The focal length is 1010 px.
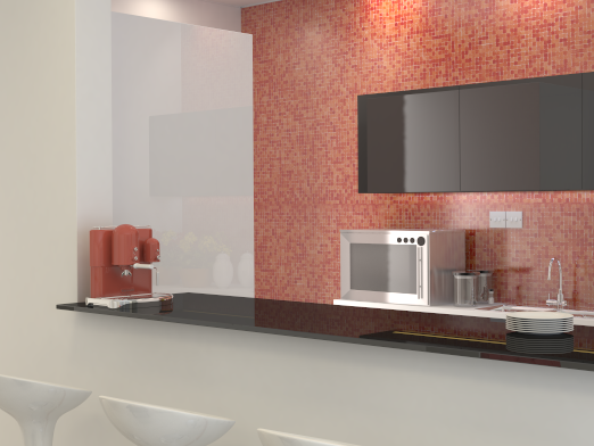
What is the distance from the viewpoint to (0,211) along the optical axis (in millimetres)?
4678

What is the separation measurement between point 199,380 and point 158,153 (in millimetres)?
1439

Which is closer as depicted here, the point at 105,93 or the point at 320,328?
the point at 320,328

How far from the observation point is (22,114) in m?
4.54

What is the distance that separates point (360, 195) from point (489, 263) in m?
1.15

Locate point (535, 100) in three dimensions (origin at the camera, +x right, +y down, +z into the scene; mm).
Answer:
(1386, -712, 5871)

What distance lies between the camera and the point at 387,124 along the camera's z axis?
660 cm

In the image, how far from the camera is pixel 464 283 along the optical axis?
617 centimetres

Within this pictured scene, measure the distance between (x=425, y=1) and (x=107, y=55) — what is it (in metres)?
3.05

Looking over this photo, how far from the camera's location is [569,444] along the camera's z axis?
2.76 meters

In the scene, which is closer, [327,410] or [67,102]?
[327,410]

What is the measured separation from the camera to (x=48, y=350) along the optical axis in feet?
14.5

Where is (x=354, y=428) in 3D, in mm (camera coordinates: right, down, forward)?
(185, 663, 3268)

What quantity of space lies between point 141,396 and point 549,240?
10.4 ft

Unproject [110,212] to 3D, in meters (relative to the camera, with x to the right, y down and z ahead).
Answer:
(-0.82, -0.05, 4.40)

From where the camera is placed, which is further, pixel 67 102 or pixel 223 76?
pixel 223 76

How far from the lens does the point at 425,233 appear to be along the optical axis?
20.6 ft

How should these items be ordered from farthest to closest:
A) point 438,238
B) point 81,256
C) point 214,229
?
point 438,238 > point 214,229 > point 81,256

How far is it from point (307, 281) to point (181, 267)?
8.91 ft

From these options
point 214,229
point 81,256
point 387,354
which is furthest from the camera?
point 214,229

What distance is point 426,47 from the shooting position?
680 cm

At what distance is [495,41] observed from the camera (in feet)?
21.1

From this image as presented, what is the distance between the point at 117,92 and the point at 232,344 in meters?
1.56
